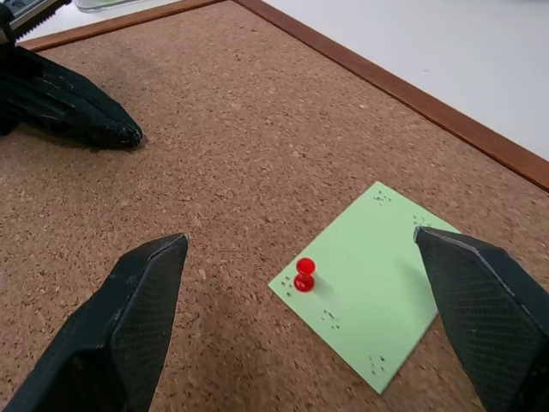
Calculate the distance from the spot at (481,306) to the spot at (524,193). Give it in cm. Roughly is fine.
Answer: 12 cm
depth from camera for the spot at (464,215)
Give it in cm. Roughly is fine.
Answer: 15 cm
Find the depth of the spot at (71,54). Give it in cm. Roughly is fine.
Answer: 24 cm
